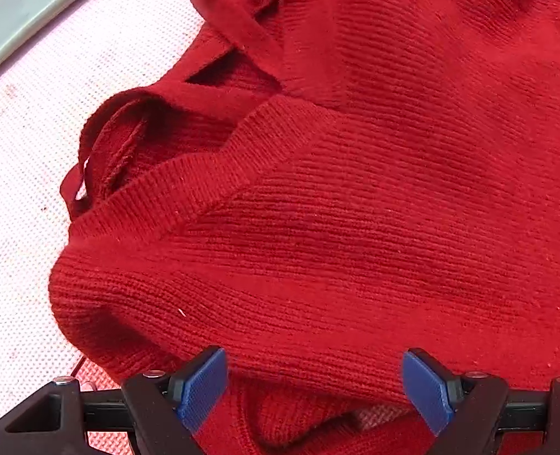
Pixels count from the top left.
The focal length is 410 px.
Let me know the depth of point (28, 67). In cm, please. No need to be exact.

Point (28, 67) sits about 30 centimetres away.

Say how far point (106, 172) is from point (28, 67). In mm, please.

Roughly 171 millimetres in a straight line.

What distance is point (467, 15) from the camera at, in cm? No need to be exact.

I'd estimate 25 centimetres.

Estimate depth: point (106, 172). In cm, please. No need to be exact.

24 centimetres, roughly.

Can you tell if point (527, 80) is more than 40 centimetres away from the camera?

no

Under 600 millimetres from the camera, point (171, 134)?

yes

